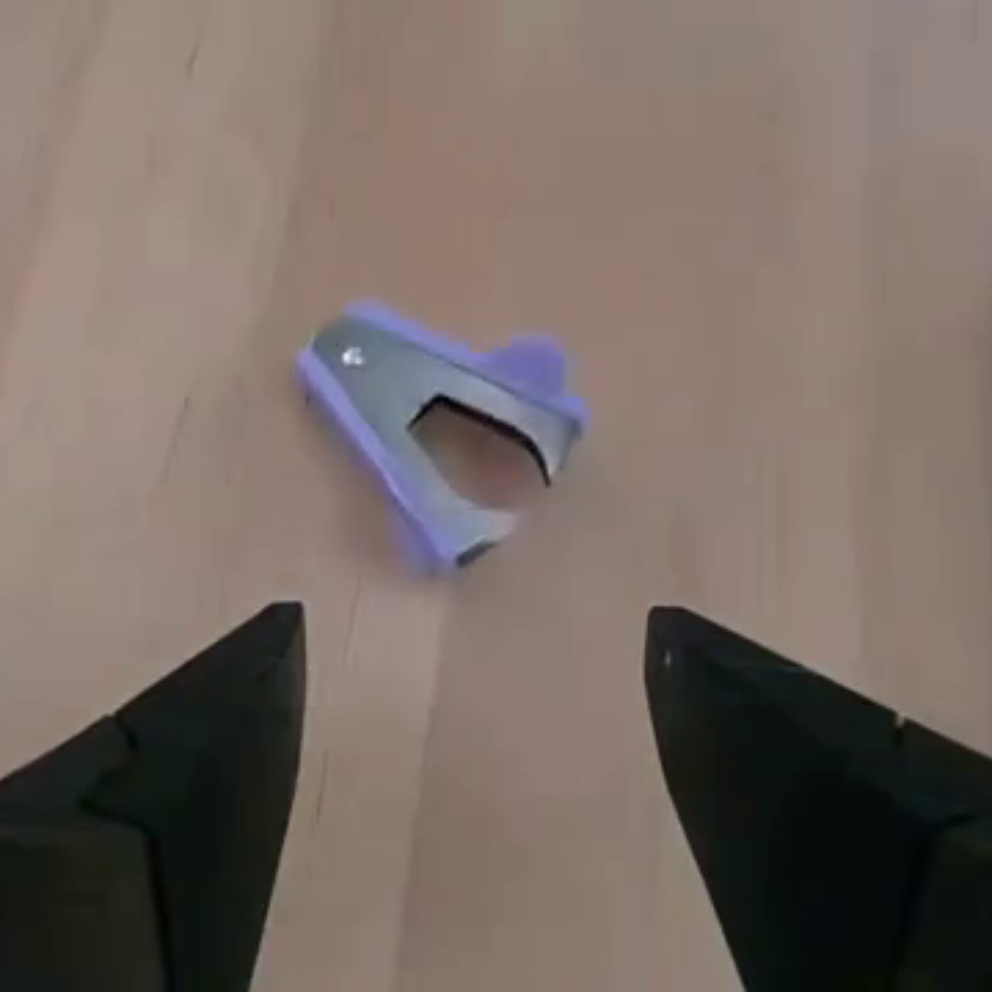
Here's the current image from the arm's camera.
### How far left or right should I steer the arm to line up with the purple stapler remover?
Left: 1.4 cm.

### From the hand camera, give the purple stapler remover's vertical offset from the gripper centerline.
Up: 1.7 cm.

